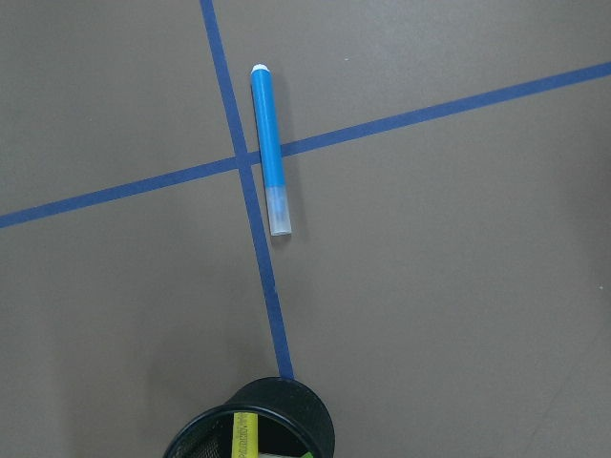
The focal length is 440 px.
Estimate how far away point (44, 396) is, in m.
0.334
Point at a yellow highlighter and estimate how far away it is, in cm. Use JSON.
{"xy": [244, 443], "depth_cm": 25.3}
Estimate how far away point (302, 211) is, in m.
0.334
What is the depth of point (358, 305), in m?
0.319
